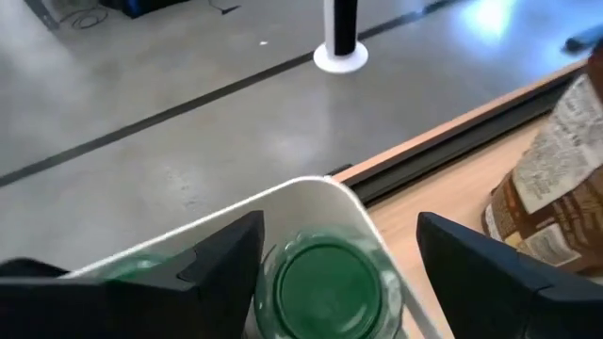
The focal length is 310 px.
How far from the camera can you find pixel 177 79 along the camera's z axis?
1.697m

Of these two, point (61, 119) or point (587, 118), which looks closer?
point (587, 118)

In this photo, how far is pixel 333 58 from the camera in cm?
161.0

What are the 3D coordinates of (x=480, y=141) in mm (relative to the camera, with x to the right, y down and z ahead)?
(138, -24, 237)

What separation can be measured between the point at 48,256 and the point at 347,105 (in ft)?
4.561

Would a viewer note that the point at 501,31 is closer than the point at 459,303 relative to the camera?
No

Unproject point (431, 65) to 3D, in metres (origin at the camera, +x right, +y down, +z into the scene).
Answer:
(0.662, -0.556, 1.573)

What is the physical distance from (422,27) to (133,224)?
1818 millimetres

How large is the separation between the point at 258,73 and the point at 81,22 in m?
1.540

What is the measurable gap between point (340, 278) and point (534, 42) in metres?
2.068

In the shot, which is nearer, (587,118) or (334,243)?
(334,243)

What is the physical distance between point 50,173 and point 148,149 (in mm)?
460

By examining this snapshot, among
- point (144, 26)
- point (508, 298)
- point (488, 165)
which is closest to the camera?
point (508, 298)

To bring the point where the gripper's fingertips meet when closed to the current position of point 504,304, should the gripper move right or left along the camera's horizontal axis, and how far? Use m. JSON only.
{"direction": "right", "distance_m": 0.032}

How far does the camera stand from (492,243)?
0.255 feet

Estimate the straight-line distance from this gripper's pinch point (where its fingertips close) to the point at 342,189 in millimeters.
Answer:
32

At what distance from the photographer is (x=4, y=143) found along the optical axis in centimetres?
154.0

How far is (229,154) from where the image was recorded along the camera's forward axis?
1363 mm

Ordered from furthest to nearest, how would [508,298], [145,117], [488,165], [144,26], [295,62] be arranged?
[144,26]
[295,62]
[145,117]
[488,165]
[508,298]

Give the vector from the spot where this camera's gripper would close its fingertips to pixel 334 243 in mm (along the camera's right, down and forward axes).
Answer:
(-1, 3, -15)

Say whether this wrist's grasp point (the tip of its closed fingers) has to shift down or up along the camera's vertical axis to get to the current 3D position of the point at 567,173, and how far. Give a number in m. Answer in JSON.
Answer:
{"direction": "up", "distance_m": 0.018}

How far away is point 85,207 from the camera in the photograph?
1.277 m

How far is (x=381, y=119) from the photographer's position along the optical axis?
139.6cm

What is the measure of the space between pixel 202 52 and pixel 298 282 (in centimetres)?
198.4

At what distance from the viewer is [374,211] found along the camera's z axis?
0.728 feet

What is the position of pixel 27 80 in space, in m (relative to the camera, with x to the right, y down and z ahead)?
(-1.672, -0.557, 1.826)

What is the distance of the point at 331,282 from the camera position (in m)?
0.091
